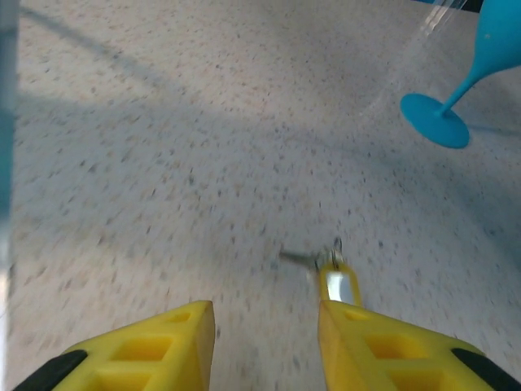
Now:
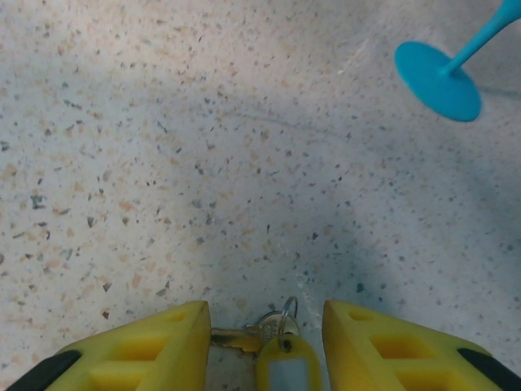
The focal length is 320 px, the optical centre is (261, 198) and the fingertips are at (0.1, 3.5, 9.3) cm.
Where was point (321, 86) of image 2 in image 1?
[348, 123]
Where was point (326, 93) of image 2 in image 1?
[352, 127]
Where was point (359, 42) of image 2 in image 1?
[374, 94]
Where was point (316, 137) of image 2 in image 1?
[346, 154]
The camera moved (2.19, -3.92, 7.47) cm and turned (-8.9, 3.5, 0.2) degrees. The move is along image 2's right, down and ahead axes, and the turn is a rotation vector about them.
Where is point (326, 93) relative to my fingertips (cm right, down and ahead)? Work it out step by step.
Same point in image 1: (352, 127)
Lens distortion: small
Corrected for the turn = (352, 127) rotated by (8.9, -3.5, -0.2) degrees = (335, 74)
Disparity in y = 74 − 93 = -19 px
Pixels from centre = 74 − 198 = -124 px
Depth = (focal length × move down − pixels from centre × move ahead) ÷ disparity = (320 × (-3.92) − (-124) × 7.47) ÷ (-19) = (-1254.4 − (-926.28)) ÷ (-19) = -328.12 ÷ (-19) = 17.3 cm
Right of the camera = (x − centre x) × depth ÷ focal length = (326 − 261) × 17.3 ÷ 320 = 3.5 cm
Down from the camera = (y − centre y) × depth ÷ focal length = (93 − 198) × 17.3 ÷ 320 = -5.7 cm
From the fingertips = (right, down, depth) − fingertips = (3.5, -5.7, 17.3) − (0.1, 3.5, 9.3) = (3.4, -9.2, 8.0) cm
Would the fingertips close on that exact spot? no
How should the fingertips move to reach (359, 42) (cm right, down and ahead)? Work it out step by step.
Same point in image 1: (374, 94)
Lens distortion: small
Corrected for the turn = (374, 94) rotated by (8.9, -3.5, -0.2) degrees = (359, 38)
Disparity in y = 38 − 42 = -4 px, too small to triangulate
Estimated depth ≈ 21.5 cm
Right of the camera = (x − centre x) × depth ÷ focal length = (359 − 261) × 21.5 ÷ 320 = 6.6 cm
Down from the camera = (y − centre y) × depth ÷ focal length = (42 − 198) × 21.5 ÷ 320 = -10.5 cm
From the fingertips = (right, down, depth) − fingertips = (6.6, -10.5, 21.5) − (0.1, 3.5, 9.3) = (6.5, -14.0, 12.2) cm
Would the fingertips close on that exact spot? no
